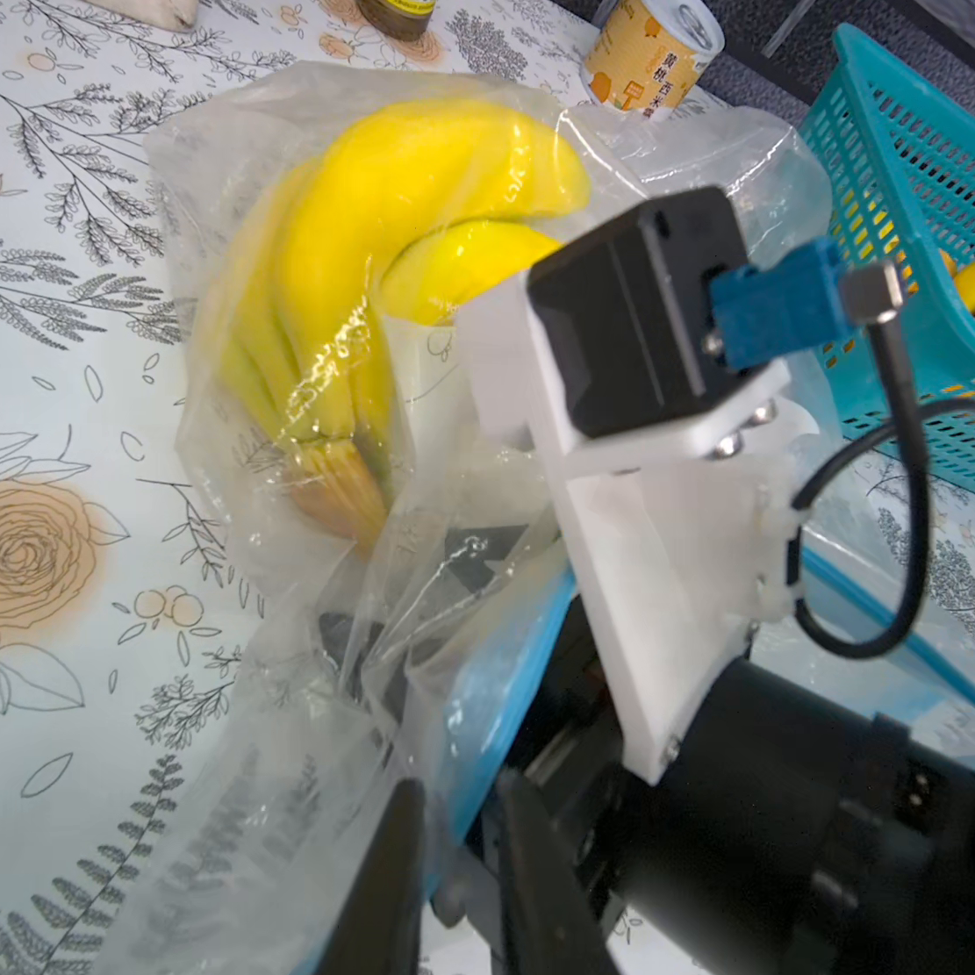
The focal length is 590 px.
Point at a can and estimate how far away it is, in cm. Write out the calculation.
Location: (658, 44)
Endpoints: (606, 21), (699, 75)
Span in the image = sqrt((699 - 606)^2 + (75 - 21)^2) = 108 px
Physical span: about 7.0 cm
Distance = focal length * physical span / span in the image = 590 * 7.0 / 108 = 38.2 cm
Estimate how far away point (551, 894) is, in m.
0.070
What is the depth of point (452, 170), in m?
0.168
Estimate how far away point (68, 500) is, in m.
0.180
